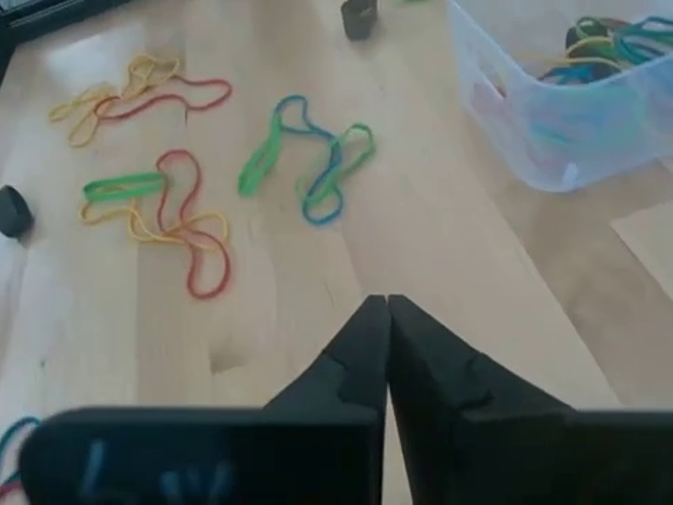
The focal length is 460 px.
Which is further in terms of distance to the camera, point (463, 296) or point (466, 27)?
point (466, 27)

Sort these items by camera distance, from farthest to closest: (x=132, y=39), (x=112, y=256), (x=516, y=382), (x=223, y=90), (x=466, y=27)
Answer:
(x=132, y=39) → (x=223, y=90) → (x=112, y=256) → (x=466, y=27) → (x=516, y=382)

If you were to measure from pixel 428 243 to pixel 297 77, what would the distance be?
0.704 feet

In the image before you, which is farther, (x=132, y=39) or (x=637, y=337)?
(x=132, y=39)

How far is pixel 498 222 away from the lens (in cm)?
26.5

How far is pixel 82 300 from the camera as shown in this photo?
0.307m

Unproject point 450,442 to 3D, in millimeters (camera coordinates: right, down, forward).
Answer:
(16, 27, 65)

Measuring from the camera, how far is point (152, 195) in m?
0.352

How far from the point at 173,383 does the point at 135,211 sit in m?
0.153

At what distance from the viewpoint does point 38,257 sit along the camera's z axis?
0.343 meters

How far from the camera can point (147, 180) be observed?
364 mm

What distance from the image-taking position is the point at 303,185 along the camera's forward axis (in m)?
0.320

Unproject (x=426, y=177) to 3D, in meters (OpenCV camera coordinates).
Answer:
(0.059, -0.049, 0.297)

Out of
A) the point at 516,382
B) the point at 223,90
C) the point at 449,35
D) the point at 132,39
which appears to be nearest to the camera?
the point at 516,382

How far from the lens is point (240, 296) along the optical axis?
27.8cm

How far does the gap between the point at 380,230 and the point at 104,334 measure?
18.5 centimetres

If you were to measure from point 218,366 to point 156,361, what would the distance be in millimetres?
41

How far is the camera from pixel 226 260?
296 mm

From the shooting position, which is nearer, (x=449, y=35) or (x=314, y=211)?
(x=314, y=211)

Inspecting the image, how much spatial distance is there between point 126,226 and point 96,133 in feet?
0.469

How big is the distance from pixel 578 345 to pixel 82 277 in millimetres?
313

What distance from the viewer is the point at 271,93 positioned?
39.3cm

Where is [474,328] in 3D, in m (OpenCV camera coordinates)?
(0.070, 0.039, 0.232)
